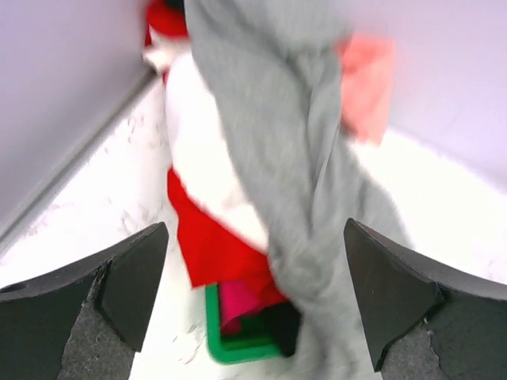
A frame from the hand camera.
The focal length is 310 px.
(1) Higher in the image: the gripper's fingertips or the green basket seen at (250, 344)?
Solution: The gripper's fingertips
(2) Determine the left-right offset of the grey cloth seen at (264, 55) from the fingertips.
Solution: Right by 1cm
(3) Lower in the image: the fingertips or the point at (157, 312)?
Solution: The point at (157, 312)
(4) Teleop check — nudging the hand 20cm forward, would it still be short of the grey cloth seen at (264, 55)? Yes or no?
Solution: Yes
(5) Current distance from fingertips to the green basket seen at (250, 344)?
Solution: 21cm
